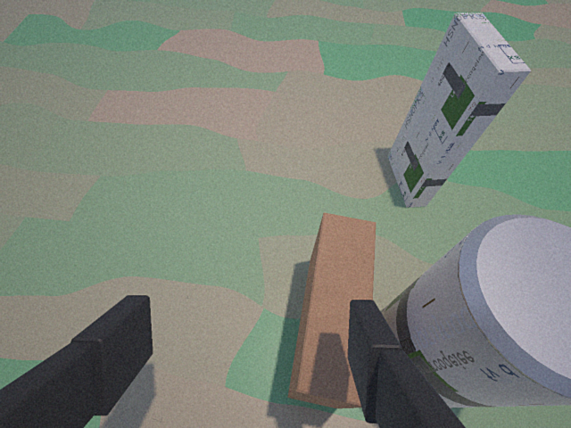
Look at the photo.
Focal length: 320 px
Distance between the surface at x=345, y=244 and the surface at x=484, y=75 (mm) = 120
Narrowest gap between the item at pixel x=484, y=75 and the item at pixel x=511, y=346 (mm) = 81
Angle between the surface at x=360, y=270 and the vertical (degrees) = 90
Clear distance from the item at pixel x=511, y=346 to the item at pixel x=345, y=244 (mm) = 17
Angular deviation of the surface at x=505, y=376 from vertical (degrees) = 0
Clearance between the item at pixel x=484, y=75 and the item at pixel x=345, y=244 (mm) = 79
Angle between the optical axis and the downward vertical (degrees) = 32
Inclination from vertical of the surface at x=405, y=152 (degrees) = 0
